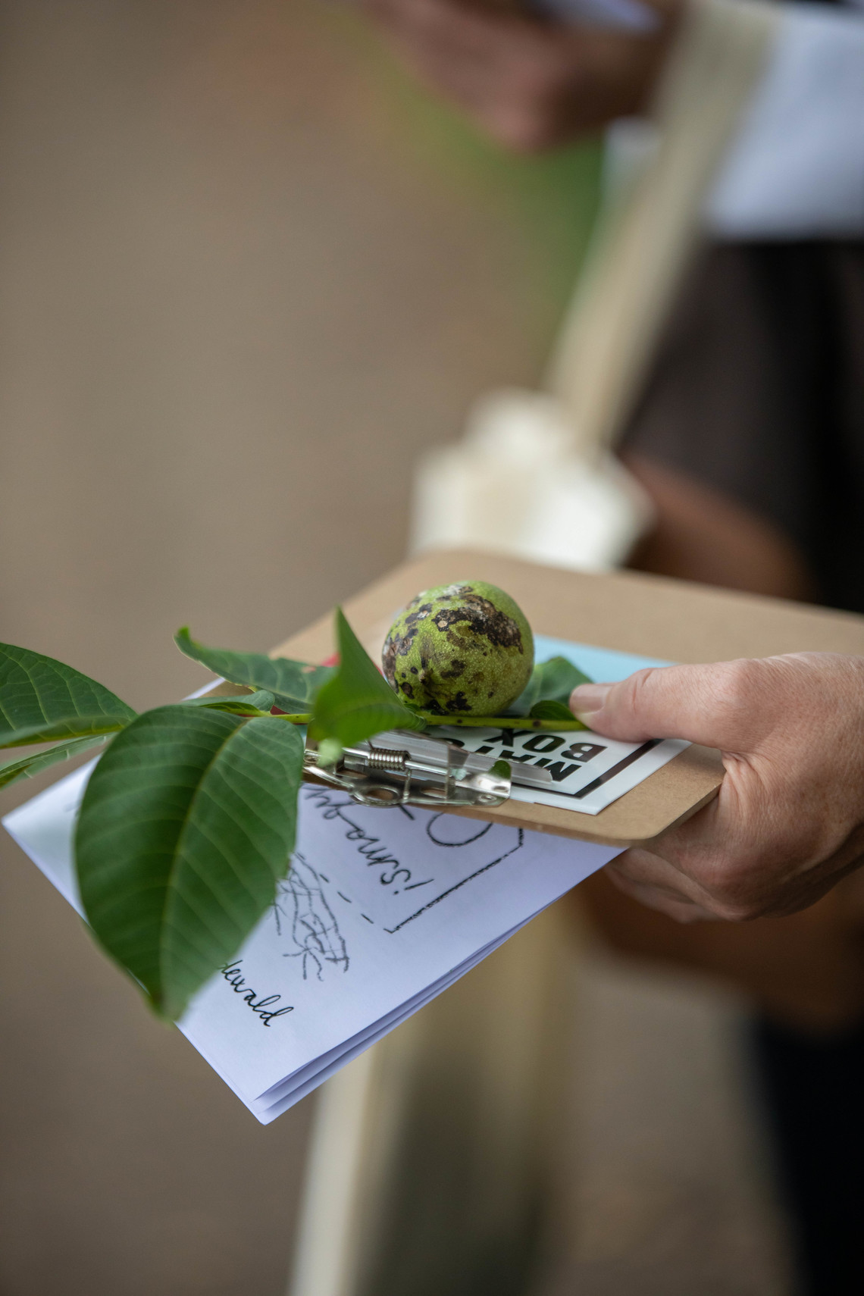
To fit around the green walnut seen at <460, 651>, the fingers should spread 43mm.
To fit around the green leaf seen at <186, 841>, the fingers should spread 57mm.
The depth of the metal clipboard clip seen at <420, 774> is 419mm.
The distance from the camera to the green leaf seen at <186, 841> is 365mm.
